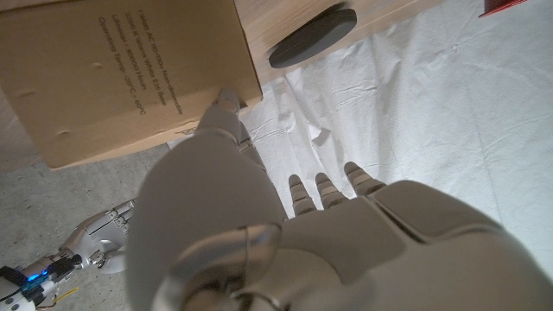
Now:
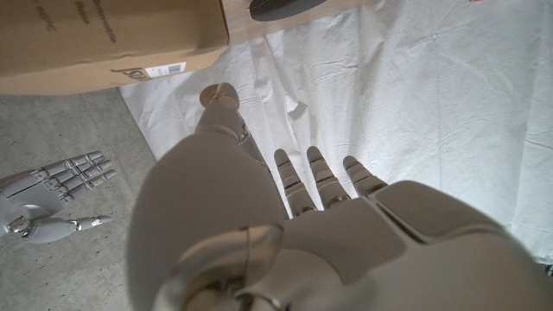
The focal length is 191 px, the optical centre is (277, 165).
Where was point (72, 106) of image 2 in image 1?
[129, 156]
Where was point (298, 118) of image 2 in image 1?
[323, 144]
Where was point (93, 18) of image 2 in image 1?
[169, 100]
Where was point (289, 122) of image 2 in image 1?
[314, 148]
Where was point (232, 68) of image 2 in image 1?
[257, 107]
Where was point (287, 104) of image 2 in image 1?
[310, 131]
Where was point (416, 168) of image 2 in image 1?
[461, 182]
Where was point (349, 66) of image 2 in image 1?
[368, 89]
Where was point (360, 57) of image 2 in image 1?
[378, 79]
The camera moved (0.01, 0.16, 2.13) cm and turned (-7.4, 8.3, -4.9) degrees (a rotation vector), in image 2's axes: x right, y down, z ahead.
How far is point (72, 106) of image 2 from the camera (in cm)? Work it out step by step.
In image 1: (129, 156)
Lens distortion: small
Without the rotation = (129, 156) rotated by (7.4, -8.3, 4.9) degrees = (78, 112)
Disparity in x = 78 − 72 = 6 px, too small to triangulate
Depth ≈ 72.6 cm
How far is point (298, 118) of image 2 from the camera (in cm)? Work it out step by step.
In image 1: (323, 144)
Lens distortion: small
Without the rotation = (323, 144) rotated by (7.4, -8.3, 4.9) degrees = (298, 122)
Disparity in y = 122 − 118 = 4 px, too small to triangulate
Depth ≈ 71.1 cm
